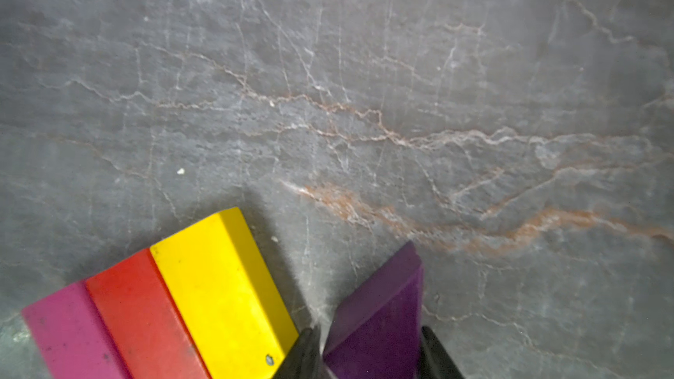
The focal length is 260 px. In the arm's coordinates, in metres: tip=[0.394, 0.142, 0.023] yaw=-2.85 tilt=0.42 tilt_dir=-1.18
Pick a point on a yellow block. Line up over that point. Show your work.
Yellow block: pixel (218, 302)
Going straight down, the gripper lands at: (368, 340)
Offset right in the image ≈ -0.056 m
Offset up in the image ≈ 0.012 m
Image right, in the arm's axes = (cos(yaw), sin(yaw)) = (cos(-2.85), sin(-2.85)) = (-0.958, -0.287)
Image up, in the arm's axes = (-sin(yaw), cos(yaw)) = (0.287, -0.958)
Move = offset right × image right + offset up × image up = -0.056 × (-0.958, -0.287) + 0.012 × (0.287, -0.958) = (0.057, 0.005) m
New position = tip + move = (0.394, 0.142) + (0.057, 0.005) = (0.451, 0.147) m
Distance to move = √(0.057² + 0.005²) = 0.057 m
Lined up to begin with (within 0.02 m)? 0.057 ≥ 0.02, so no
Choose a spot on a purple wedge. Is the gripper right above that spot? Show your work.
Purple wedge: pixel (376, 334)
Going straight down, the gripper lands at: (368, 340)
Offset right in the image ≈ 0.003 m
Offset up in the image ≈ 0.010 m
Image right, in the arm's axes = (cos(yaw), sin(yaw)) = (cos(-2.85), sin(-2.85)) = (-0.958, -0.287)
Image up, in the arm's axes = (-sin(yaw), cos(yaw)) = (0.287, -0.958)
Move = offset right × image right + offset up × image up = 0.003 × (-0.958, -0.287) + 0.010 × (0.287, -0.958) = (0.000, -0.010) m
New position = tip + move = (0.394, 0.142) + (0.000, -0.010) = (0.394, 0.132) m
Distance to move = √(0.000² + (-0.010)²) = 0.010 m
Lined up (within 0.02 m)? 0.010 < 0.02, so yes
